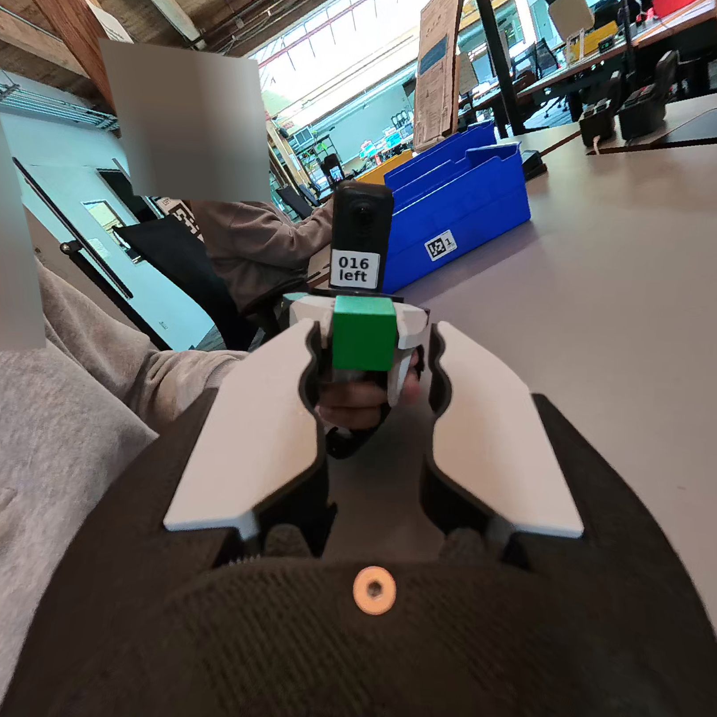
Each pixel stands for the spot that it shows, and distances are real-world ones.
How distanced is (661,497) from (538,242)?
1.129ft

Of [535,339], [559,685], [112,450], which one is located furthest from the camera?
[535,339]

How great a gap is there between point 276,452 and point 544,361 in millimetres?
243

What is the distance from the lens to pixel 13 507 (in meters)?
0.211

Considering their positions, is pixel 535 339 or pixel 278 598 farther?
pixel 535 339

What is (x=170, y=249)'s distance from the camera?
3.852 feet

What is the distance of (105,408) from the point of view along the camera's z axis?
0.271 metres

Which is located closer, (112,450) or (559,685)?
(559,685)

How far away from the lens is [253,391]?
0.309 feet

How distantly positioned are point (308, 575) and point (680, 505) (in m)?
0.181

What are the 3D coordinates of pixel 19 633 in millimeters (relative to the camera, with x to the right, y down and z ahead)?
(-160, 129, 184)

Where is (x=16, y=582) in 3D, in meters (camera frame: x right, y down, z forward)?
(-0.171, 0.112, 0.195)

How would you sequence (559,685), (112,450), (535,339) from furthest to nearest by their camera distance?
(535,339) → (112,450) → (559,685)

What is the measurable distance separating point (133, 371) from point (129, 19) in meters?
5.878

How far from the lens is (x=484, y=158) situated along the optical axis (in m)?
0.552

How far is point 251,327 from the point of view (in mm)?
1291

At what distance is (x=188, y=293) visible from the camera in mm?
1115

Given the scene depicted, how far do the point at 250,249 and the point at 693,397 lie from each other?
1.077m

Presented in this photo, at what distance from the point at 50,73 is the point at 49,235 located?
7.643 ft

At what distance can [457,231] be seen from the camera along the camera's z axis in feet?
1.603

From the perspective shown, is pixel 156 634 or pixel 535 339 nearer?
pixel 156 634

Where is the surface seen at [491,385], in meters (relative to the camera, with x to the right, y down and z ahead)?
(0.036, 0.007, 0.095)

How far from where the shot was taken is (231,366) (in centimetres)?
36.3
